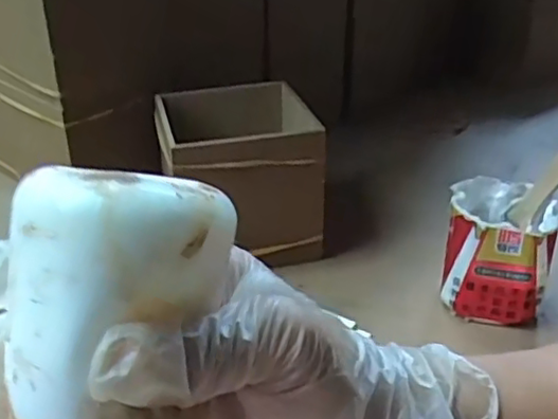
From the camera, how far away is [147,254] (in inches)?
6.67

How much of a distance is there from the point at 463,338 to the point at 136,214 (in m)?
0.353

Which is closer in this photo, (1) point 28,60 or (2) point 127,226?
(2) point 127,226

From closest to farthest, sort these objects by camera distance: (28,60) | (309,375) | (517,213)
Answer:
(309,375) → (517,213) → (28,60)

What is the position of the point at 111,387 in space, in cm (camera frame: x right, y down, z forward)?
(-4.1, 4.3, 16.1)

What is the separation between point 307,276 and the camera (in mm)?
510

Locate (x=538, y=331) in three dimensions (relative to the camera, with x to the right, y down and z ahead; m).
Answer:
(0.172, 0.082, 0.459)

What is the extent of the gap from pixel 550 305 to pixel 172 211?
1.244ft

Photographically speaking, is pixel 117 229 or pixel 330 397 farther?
pixel 330 397

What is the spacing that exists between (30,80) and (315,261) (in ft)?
0.875

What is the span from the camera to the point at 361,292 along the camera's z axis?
502mm

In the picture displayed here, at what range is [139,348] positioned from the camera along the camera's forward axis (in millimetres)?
164

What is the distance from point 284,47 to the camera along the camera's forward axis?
0.785 meters

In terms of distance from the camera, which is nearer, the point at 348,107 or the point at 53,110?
the point at 53,110

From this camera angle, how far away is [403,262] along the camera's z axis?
537mm

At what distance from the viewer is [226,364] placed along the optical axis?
18.7 cm

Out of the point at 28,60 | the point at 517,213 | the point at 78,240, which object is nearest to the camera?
the point at 78,240

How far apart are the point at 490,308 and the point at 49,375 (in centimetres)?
35.1

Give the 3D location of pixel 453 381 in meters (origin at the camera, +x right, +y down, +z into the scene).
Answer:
(0.061, 0.060, 0.238)

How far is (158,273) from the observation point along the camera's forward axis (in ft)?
0.568

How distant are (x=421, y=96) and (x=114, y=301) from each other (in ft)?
2.833

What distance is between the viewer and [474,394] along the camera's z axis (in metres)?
0.237
